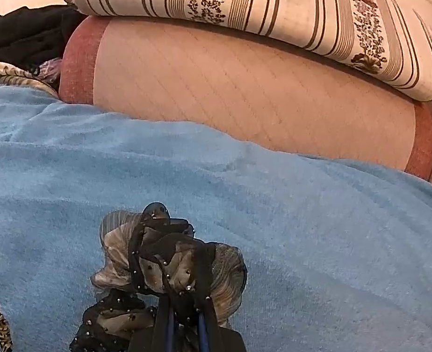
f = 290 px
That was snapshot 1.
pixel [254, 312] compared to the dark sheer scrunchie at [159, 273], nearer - The dark sheer scrunchie at [159, 273]
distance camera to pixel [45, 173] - 0.264 m
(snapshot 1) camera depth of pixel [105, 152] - 0.306 m
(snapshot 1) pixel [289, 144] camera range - 0.499 m
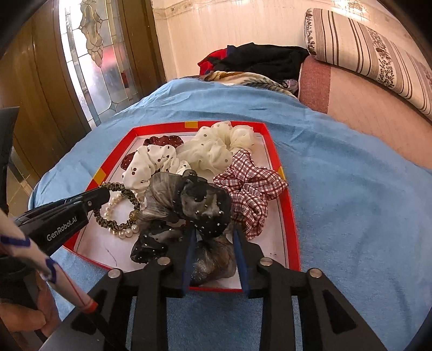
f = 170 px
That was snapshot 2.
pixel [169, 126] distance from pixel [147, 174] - 0.160 m
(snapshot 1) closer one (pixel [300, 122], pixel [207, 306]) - Pixel [207, 306]
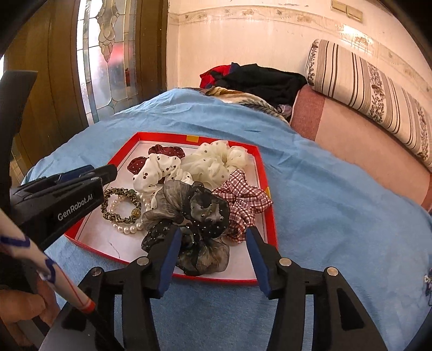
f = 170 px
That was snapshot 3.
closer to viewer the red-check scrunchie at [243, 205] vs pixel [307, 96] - The red-check scrunchie at [243, 205]
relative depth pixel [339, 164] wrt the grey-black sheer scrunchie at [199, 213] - 0.221 m
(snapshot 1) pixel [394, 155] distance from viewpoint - 0.495 m
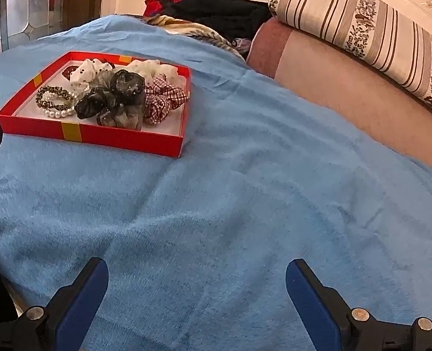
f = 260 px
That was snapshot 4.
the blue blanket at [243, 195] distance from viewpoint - 0.298 m
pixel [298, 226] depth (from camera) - 0.284 m
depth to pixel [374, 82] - 0.589 m
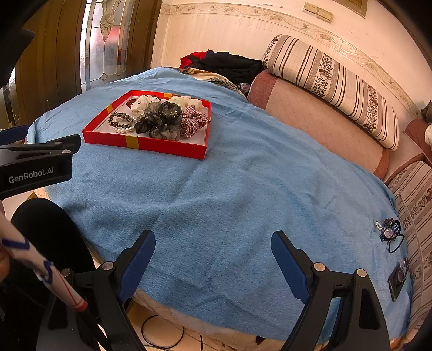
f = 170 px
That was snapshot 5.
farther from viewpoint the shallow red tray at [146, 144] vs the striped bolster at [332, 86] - The striped bolster
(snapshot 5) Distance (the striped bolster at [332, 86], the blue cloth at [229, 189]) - 0.633 m
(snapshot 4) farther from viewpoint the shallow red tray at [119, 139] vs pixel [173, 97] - Pixel [173, 97]
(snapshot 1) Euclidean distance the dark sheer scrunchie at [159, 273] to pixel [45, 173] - 0.223 m
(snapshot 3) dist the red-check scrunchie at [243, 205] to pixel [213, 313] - 0.134 m
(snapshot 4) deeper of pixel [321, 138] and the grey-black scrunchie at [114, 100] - Pixel [321, 138]
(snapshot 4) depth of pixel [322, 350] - 0.068 m
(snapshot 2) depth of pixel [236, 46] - 0.617 m
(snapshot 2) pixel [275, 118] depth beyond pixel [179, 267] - 0.268 m
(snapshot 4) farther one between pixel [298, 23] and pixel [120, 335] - Pixel [298, 23]
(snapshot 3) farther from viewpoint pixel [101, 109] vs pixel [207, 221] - Pixel [101, 109]
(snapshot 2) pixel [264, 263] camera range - 0.074 m
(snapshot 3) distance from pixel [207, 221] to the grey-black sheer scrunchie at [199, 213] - 0.011 m
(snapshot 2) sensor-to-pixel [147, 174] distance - 0.175 m
